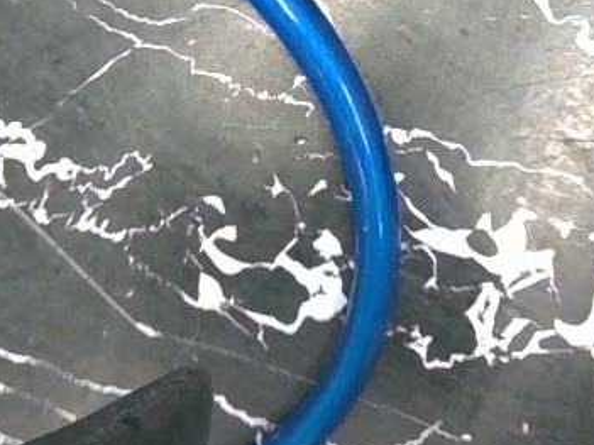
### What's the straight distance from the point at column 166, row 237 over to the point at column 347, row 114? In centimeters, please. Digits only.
5.7

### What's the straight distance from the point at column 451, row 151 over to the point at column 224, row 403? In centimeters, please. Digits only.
9.3

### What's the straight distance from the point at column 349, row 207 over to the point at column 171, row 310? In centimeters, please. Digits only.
5.5

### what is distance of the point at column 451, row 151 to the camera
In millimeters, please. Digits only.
190

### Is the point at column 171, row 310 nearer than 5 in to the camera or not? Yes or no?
no

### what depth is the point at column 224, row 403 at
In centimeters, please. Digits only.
20.6

